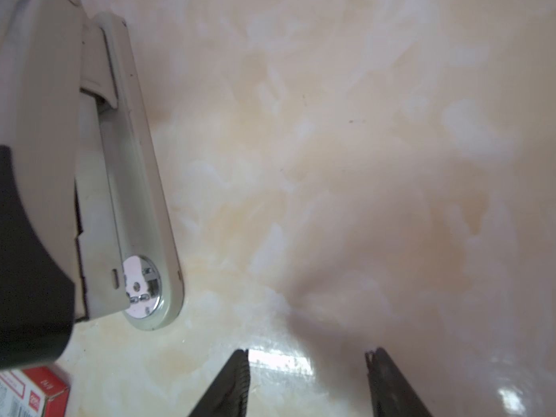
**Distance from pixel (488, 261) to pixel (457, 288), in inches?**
Just about 0.5 inches.

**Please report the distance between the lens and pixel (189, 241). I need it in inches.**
Estimated at 5.3 inches.

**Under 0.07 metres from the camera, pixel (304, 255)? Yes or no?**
no

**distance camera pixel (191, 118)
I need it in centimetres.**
Roughly 13.4 centimetres.

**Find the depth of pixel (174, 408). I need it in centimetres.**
It's 13.9 centimetres away.

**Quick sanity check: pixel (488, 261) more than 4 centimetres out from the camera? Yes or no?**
yes

